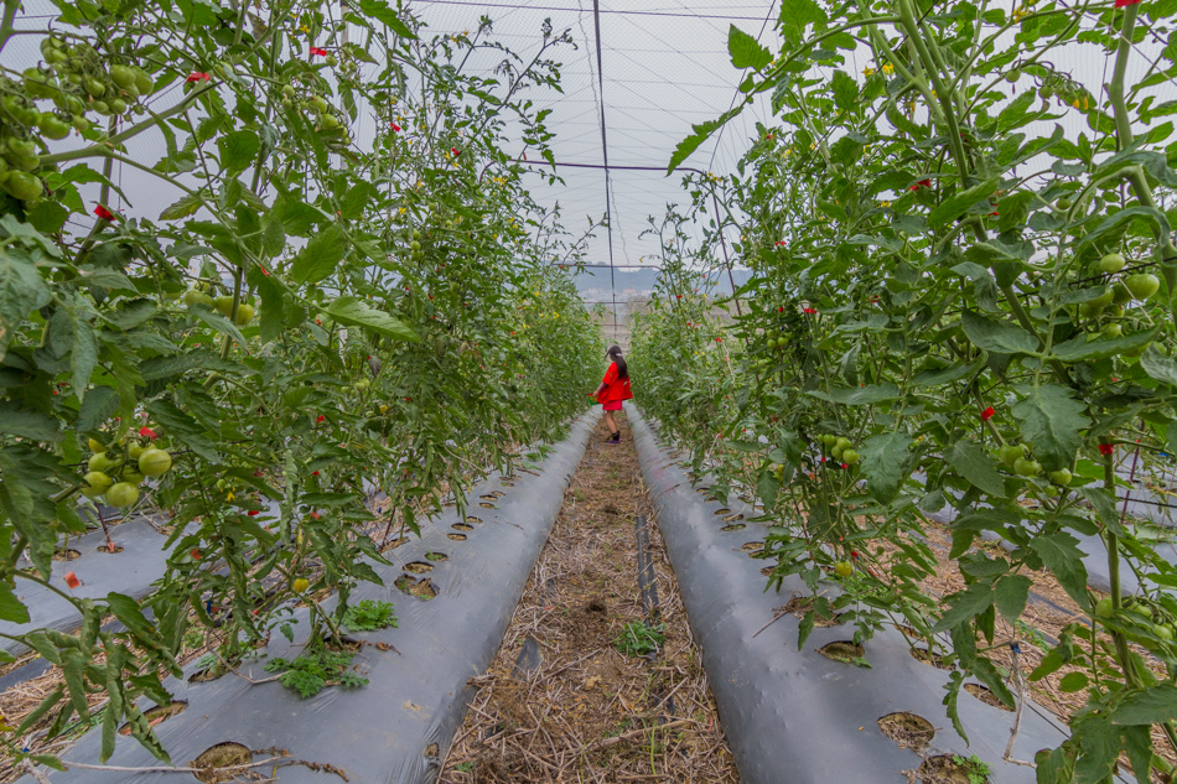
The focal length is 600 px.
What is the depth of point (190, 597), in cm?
152.1
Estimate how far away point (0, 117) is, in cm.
90.5
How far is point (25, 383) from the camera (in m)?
0.955
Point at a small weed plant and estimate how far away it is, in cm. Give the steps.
Pixel: (316, 671)
Endpoints: (266, 671), (367, 679)
Size in pixels = √((367 − 266)² + (679 − 671)²) = 101 px
Physical size ≈ 31.6 cm
Depth = focal length × physical size / size in pixels = 600 × 31.6 / 101 = 187.7 cm
